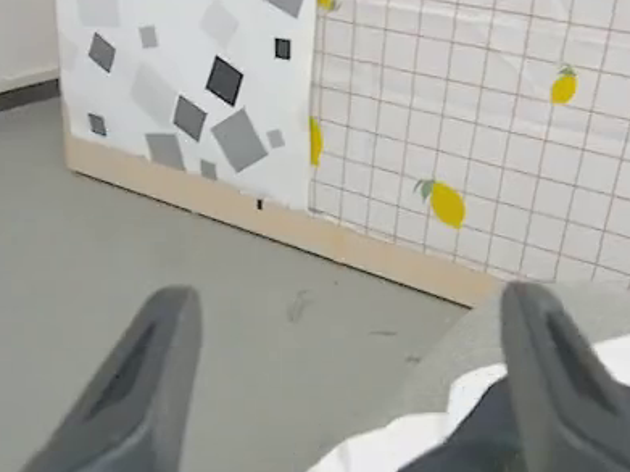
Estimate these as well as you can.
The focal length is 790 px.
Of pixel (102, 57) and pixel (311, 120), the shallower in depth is pixel (311, 120).
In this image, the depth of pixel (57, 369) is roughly 3ft.
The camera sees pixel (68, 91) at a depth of 5ft.
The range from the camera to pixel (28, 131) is 6ft.
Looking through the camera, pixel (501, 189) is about 4ft away.
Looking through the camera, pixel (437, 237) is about 4ft away.
